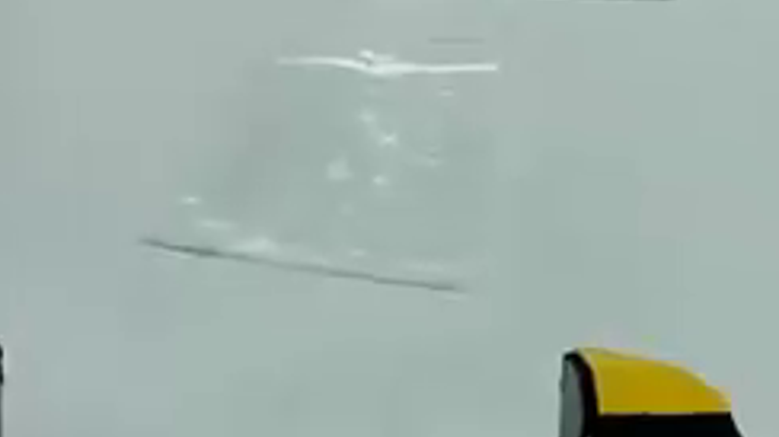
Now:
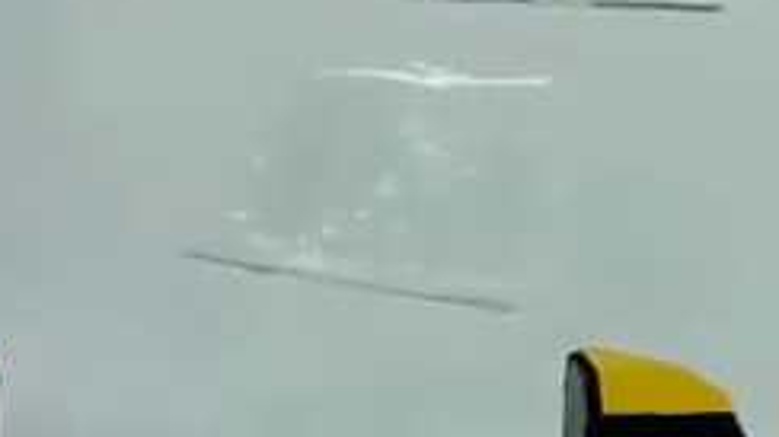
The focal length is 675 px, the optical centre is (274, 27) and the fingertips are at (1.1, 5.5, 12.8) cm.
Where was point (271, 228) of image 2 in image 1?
[225, 214]
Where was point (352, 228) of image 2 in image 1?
[305, 213]
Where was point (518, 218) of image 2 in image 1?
[471, 203]
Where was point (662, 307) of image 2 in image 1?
[617, 291]
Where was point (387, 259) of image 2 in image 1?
[341, 244]
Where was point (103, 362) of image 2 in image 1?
[70, 348]
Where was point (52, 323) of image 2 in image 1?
[24, 309]
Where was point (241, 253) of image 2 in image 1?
[192, 238]
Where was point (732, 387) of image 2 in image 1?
[724, 387]
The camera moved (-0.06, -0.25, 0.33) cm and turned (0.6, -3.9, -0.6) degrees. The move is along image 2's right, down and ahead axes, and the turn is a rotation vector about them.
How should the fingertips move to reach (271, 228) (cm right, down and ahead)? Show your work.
Match in image 1: (225, 214)
Lens distortion: small
Corrected for the turn = (225, 214) rotated by (-0.6, 3.9, 0.6) degrees = (269, 221)
Parallax in y = 221 - 228 = -7 px, too small to triangulate
Estimated depth ~ 35.6 cm
Right of the camera ~ -0.1 cm
Down from the camera ~ 11.0 cm
From the fingertips = (right, down, depth) - fingertips = (-0.1, 11.0, 35.6) - (1.1, 5.5, 12.8) = (-1.2, 5.5, 22.8) cm
Would the fingertips close on that exact spot? no
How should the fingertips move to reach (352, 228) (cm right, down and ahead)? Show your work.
Match in image 1: (305, 213)
Lens distortion: small
Corrected for the turn = (305, 213) rotated by (-0.6, 3.9, 0.6) degrees = (349, 222)
Parallax in y = 222 - 228 = -6 px, too small to triangulate
Estimated depth ~ 34.6 cm
Right of the camera ~ 4.2 cm
Down from the camera ~ 10.7 cm
From the fingertips = (right, down, depth) - fingertips = (4.2, 10.7, 34.6) - (1.1, 5.5, 12.8) = (3.1, 5.2, 21.8) cm
Would the fingertips close on that exact spot? no
